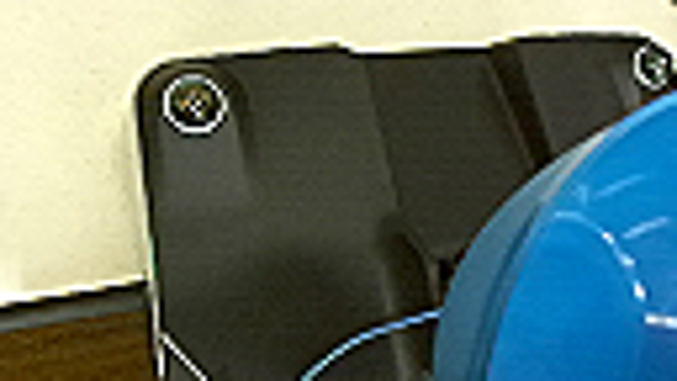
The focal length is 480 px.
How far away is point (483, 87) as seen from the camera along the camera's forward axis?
56.7cm

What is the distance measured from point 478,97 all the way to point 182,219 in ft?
1.17

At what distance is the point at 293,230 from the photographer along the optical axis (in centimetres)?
43.0

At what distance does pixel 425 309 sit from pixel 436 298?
13mm

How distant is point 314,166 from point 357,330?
15.3 cm

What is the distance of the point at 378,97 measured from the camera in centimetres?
53.1

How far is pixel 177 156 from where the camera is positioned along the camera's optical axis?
0.43 metres

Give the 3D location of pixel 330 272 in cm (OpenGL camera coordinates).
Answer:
(-0.7, -7.2, -42.2)

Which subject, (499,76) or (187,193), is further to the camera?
(499,76)

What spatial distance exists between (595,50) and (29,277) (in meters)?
0.76

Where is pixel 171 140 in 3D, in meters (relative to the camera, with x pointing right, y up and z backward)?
(-0.148, 0.045, -0.432)

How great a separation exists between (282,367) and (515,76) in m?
0.41

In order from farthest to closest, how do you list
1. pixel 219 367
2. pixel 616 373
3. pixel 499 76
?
pixel 499 76 → pixel 219 367 → pixel 616 373

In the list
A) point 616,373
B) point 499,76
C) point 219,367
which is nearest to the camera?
point 616,373

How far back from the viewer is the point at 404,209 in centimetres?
48.7

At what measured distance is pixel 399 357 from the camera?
40.2 cm

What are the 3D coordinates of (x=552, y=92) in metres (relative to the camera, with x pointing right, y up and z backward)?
(0.244, 0.112, -0.539)

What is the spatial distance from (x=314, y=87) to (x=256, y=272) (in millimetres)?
188

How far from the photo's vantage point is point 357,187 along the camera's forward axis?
451mm

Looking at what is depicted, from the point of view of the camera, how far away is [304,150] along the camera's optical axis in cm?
45.4

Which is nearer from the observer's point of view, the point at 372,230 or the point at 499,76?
the point at 372,230

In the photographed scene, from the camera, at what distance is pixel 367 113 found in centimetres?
47.5

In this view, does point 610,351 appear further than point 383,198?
No
